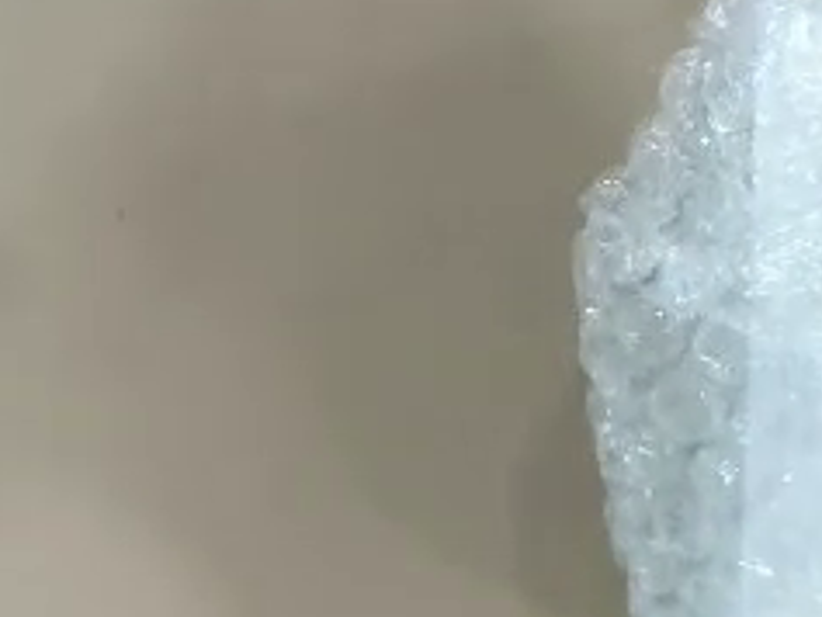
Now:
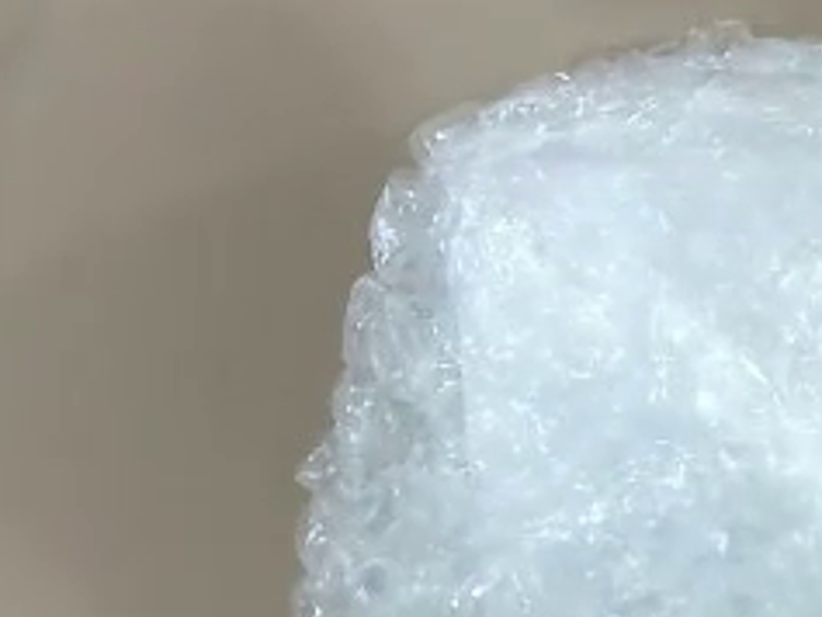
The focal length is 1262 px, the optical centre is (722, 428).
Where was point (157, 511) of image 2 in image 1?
[378, 310]
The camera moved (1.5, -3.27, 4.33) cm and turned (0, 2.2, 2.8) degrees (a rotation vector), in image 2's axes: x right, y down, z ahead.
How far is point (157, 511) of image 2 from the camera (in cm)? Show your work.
Same point in image 1: (378, 310)
Lens distortion: too large to triangulate
Depth by eye ≈ 18.9 cm
